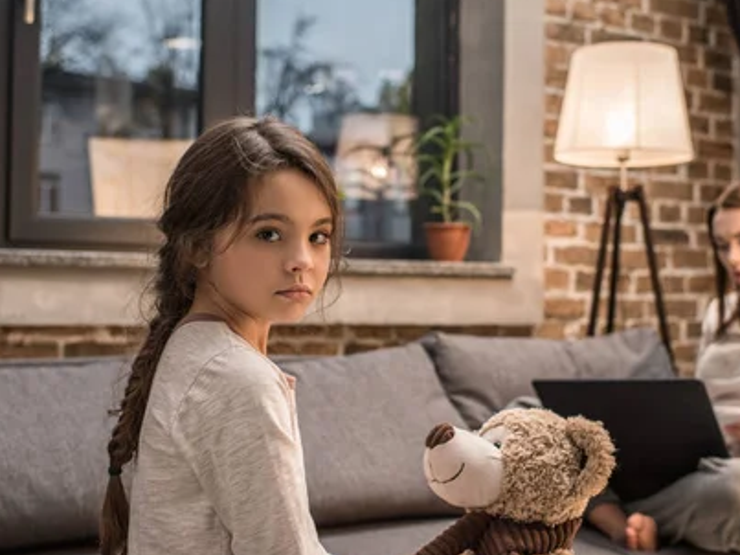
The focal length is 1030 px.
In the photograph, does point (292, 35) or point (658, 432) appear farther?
point (292, 35)

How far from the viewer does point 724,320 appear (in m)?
2.58

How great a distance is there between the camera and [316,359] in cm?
247

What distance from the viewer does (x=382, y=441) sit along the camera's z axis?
7.51 ft

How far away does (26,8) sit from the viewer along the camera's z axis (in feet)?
9.25

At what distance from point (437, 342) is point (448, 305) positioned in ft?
1.73

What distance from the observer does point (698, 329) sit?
3736 millimetres

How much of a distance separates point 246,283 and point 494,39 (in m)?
2.41

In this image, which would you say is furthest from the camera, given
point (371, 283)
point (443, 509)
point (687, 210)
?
point (687, 210)

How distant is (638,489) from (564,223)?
1.49m

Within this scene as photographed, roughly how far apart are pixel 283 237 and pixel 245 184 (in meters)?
0.07

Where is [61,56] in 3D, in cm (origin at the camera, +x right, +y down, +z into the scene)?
(-87, -63, 294)

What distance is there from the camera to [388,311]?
10.1 feet

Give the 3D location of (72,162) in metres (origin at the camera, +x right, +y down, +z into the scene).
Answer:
(-0.86, -0.33, 2.98)

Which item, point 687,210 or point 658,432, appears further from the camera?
point 687,210

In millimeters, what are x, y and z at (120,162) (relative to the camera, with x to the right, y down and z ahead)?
(-730, -336, 3030)

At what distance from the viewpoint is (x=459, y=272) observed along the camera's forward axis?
316 cm

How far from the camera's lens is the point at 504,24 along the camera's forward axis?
131 inches

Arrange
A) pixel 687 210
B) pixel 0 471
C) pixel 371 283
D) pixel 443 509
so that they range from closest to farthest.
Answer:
pixel 0 471 < pixel 443 509 < pixel 371 283 < pixel 687 210

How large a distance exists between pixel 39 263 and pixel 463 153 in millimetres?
1442

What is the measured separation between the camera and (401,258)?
3355 millimetres

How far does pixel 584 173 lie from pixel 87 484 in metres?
2.14

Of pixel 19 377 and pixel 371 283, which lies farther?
pixel 371 283
